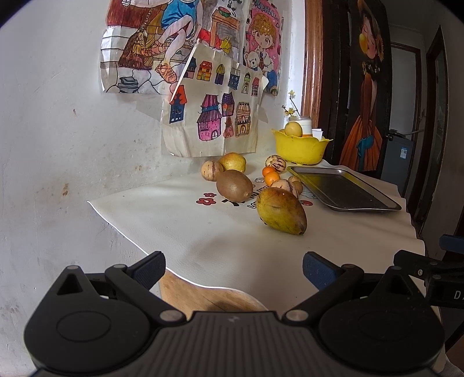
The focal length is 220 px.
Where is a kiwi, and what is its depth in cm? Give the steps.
Location: (234, 185)
Edges: (219, 175), (250, 196)
Size in pixels = √((250 − 219)² + (196 − 175)²) = 37 px
Real size ≈ 6.2 cm
Depth = focal length × real size ÷ size in pixels = 220 × 6.2 ÷ 37 = 36.9 cm
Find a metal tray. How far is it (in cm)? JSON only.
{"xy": [340, 190], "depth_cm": 46.8}
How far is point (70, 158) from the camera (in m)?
0.254
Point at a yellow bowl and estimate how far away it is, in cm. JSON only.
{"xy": [303, 151], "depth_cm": 64.7}
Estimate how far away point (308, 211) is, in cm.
34.6
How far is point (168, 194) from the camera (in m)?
0.356
